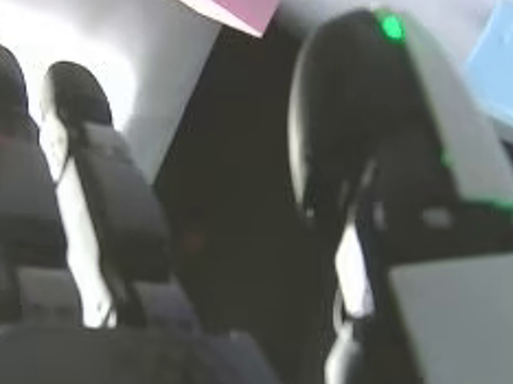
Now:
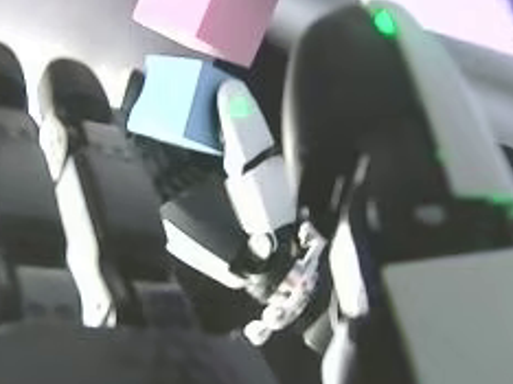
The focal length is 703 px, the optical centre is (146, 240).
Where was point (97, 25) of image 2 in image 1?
out of view
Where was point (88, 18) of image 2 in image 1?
out of view
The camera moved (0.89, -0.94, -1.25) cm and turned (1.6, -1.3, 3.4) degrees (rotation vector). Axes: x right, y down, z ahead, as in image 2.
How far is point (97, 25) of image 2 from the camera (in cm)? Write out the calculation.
In image 1: out of view, so can't triangulate
Depth by eye ≈ 59.4 cm
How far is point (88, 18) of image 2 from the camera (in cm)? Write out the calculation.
In image 1: out of view, so can't triangulate
Depth by eye ≈ 58.4 cm
